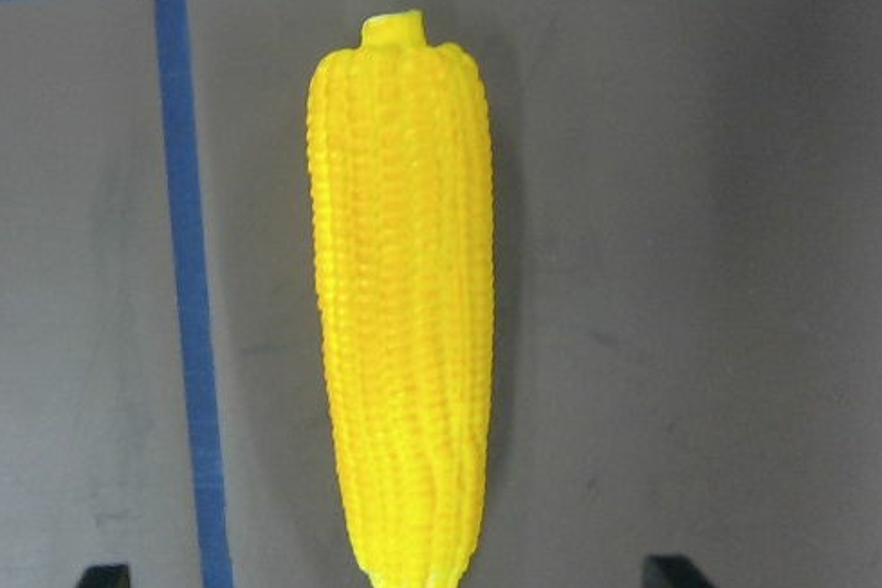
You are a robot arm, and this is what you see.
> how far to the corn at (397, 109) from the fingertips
Something like 11.8 centimeters.
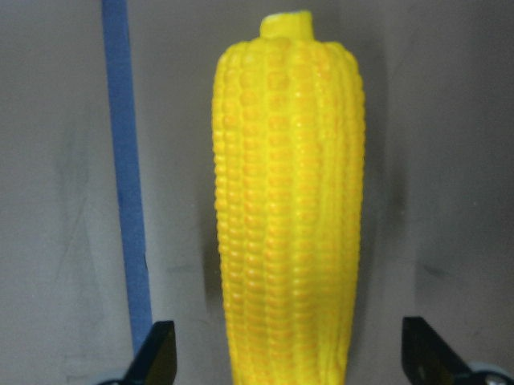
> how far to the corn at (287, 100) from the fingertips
Something like 10.0 centimeters.
